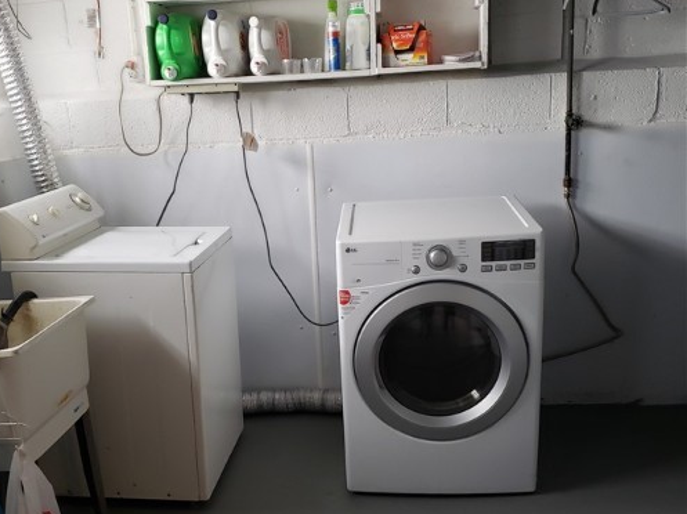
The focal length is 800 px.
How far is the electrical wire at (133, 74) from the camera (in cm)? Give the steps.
Endpoints: (135, 62), (134, 156)
Real size ~ 40.2 cm
Size in the image = sqrt((135 - 134)**2 + (156 - 62)**2) = 94 px
Distance from the camera = focal length * real size / size in the image = 800 * 40.2 / 94 = 342.1 cm
